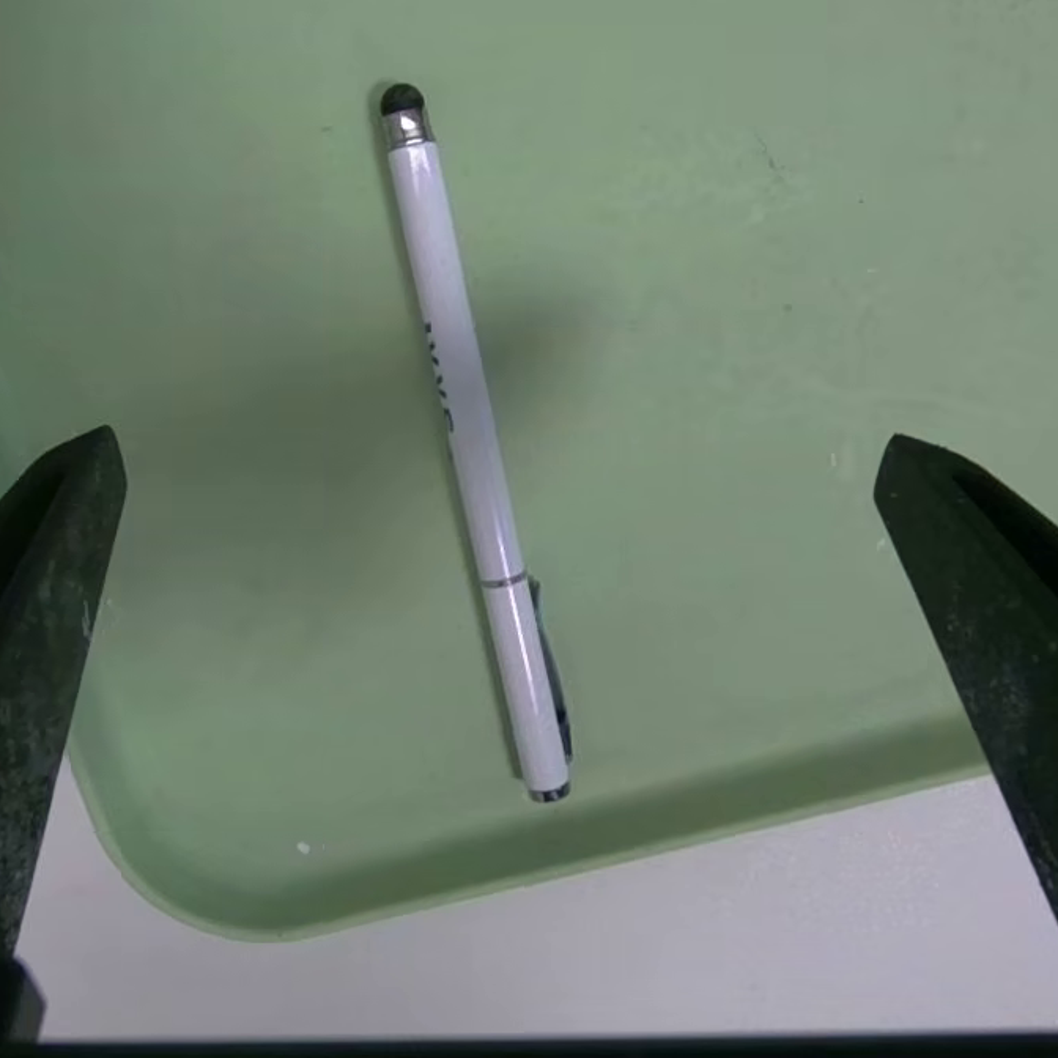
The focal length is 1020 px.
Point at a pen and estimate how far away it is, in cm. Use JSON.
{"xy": [469, 383], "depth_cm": 19.2}
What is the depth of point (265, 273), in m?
0.191
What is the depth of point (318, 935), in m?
0.208
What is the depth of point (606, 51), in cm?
18.2
